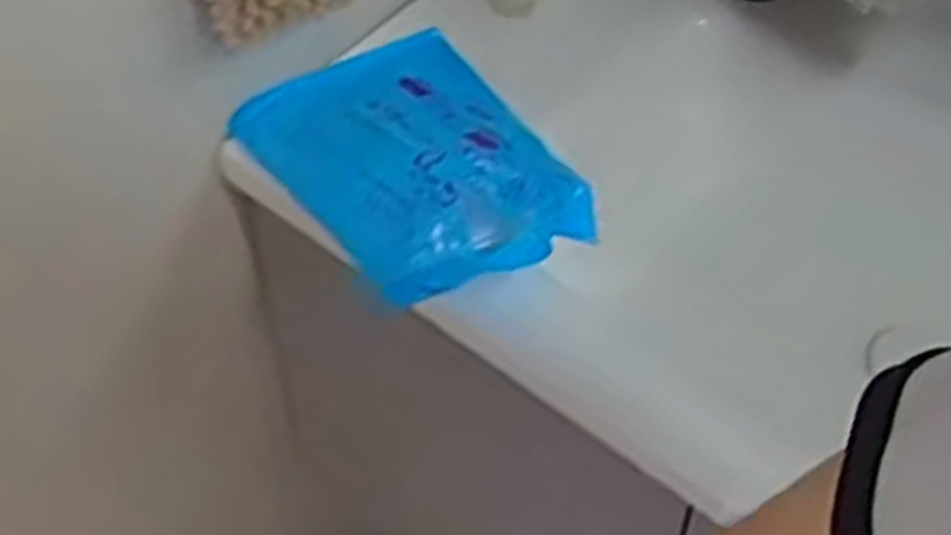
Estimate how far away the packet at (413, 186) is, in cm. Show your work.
Opposite edges: (228, 122), (595, 240)
Actual span ≈ 26.3 cm
Span in pixels = √((595 − 228)² + (240 − 122)²) = 386 px
Focal length ≈ 1210 px
Distance from the camera = focal length × actual span ÷ span in pixels = 1210 × 26.3 ÷ 386 = 82.4 cm
